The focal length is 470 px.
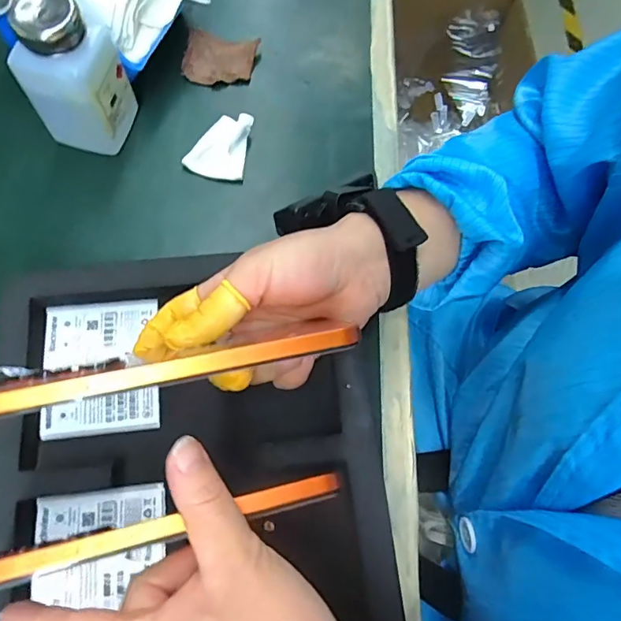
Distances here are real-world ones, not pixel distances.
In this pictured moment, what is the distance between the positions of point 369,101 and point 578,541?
1.077 feet

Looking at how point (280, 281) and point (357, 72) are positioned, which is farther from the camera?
point (357, 72)

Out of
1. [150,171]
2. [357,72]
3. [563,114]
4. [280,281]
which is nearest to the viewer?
[280,281]

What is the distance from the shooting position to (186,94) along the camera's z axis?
0.379 meters

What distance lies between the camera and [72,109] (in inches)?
12.27

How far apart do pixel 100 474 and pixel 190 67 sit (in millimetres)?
314

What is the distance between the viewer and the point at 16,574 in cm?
18.5

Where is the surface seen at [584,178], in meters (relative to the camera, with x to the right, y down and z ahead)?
(0.150, -0.073, 0.261)

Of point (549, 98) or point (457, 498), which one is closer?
point (549, 98)

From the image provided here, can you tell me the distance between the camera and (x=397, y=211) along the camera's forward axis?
26.6 cm

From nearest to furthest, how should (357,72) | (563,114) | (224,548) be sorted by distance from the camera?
(224,548) → (563,114) → (357,72)

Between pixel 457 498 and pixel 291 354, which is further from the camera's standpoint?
pixel 457 498

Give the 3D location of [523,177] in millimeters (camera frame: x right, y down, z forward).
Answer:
(133, -84, 297)

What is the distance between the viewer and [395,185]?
0.945 ft

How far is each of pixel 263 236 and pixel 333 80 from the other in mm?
149

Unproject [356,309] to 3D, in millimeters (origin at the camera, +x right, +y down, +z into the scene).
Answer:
(25, -1, 263)

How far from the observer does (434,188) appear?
27.3 centimetres

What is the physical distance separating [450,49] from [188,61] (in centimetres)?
61.7

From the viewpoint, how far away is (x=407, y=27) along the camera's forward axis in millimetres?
779

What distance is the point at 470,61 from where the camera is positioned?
2.600 ft

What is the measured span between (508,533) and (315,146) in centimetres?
28.6

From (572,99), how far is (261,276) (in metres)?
0.215

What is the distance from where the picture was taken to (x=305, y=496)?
0.215m
